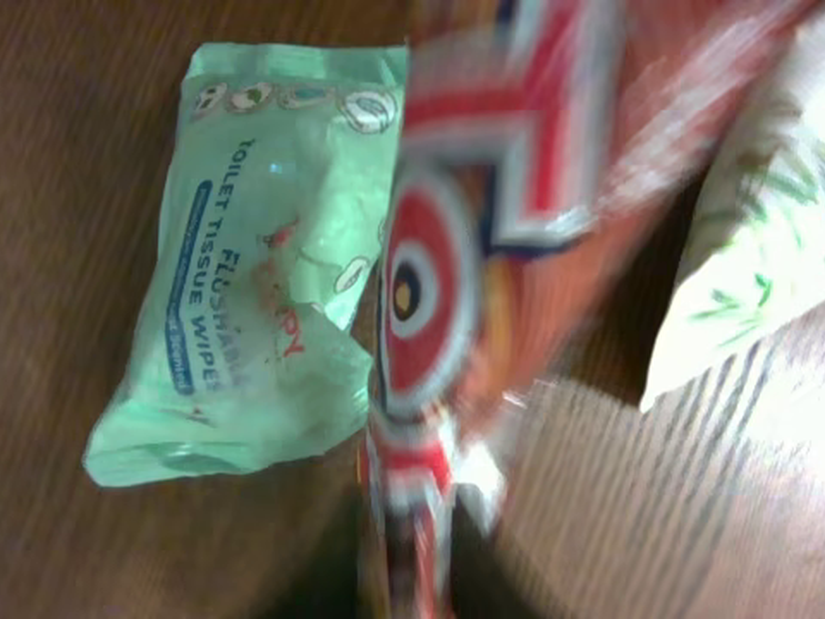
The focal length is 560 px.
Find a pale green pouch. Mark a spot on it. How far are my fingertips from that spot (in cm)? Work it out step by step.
Where the fingertips would meet: pixel (399, 512), depth: about 9.5 cm
Pale green pouch: pixel (239, 398), depth: about 13.1 cm
Forward = object depth - fingertip depth = 13.1 - 9.5 = 3.6 cm
Right of the fingertips: about -3.7 cm
Down from the fingertips: about -1.4 cm
Distance = sqrt(forward^2 + right^2 + down^2) = sqrt(3.6^2 + (-3.7)^2 + (-1.4)^2) = 5.3 cm
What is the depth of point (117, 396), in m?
0.133
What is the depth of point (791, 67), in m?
0.153
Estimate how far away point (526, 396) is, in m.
0.174
